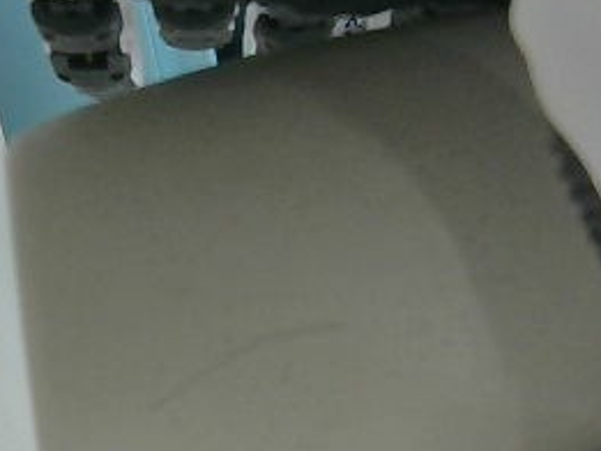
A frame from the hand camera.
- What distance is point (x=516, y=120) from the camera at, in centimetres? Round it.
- Its depth is about 11 cm.
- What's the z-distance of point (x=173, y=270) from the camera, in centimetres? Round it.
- Its depth is about 12 cm.
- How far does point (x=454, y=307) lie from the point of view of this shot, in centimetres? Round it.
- Roughly 11 cm from the viewpoint.
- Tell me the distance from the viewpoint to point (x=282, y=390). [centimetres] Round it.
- The camera is 12 cm from point (x=282, y=390).
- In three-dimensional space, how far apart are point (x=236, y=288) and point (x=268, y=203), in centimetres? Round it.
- My estimate is 1 cm.
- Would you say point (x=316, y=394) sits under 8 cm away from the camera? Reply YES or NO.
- NO.
